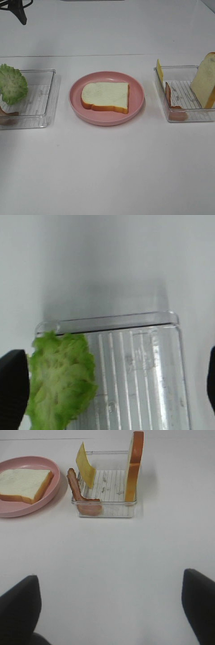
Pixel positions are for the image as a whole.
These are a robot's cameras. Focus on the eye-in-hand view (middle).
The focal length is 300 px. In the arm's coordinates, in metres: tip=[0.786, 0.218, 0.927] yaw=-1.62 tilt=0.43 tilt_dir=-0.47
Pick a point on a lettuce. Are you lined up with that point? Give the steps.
Lettuce: at (60, 385)
Where the gripper would land: (79, 325)
Error right in the picture ≈ -0.019 m
Error up in the picture ≈ -0.054 m
Picture right, in the arm's axes = (cos(yaw), sin(yaw)) = (cos(-1.62), sin(-1.62)) = (-0.049, -0.999)
Picture up, in the arm's axes = (-sin(yaw), cos(yaw)) = (0.999, -0.049)
Move = error right × picture right + error up × picture up = -0.019 × (-0.049, -0.999) + (-0.054) × (0.999, -0.049) = (-0.053, 0.022) m
Target = tip + move = (0.786, 0.218) + (-0.053, 0.022) = (0.733, 0.240) m
Length of the move = √((-0.053)² + 0.022²) = 0.057 m
Lined up (within 0.02 m)? 0.057 ≥ 0.02, so no
